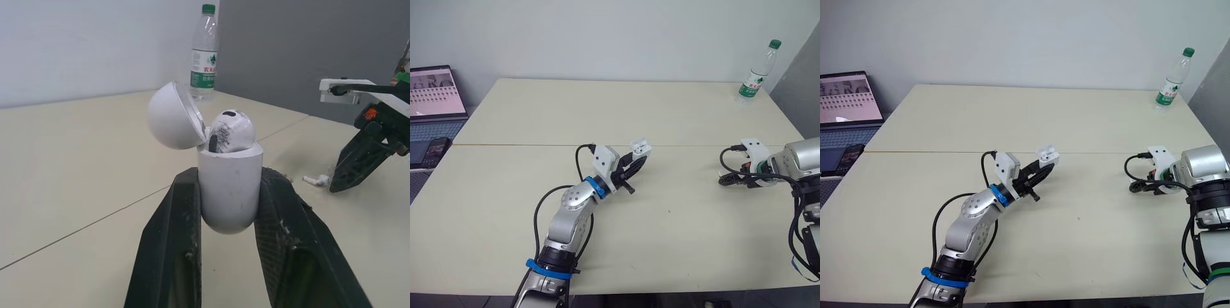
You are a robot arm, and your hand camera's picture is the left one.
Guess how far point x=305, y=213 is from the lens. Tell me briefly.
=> Roughly 6.6 centimetres.
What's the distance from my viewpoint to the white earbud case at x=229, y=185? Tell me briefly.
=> Somewhere near 7.4 centimetres.
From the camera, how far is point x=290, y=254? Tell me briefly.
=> 6.0 centimetres from the camera.
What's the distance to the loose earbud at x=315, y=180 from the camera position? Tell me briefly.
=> The depth is 32.9 centimetres.
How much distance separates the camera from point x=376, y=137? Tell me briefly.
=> I'd say 25.3 centimetres.
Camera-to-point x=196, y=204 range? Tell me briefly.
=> That's 6.9 centimetres.
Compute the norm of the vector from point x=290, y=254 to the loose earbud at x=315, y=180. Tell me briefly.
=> Approximately 29.6 centimetres.
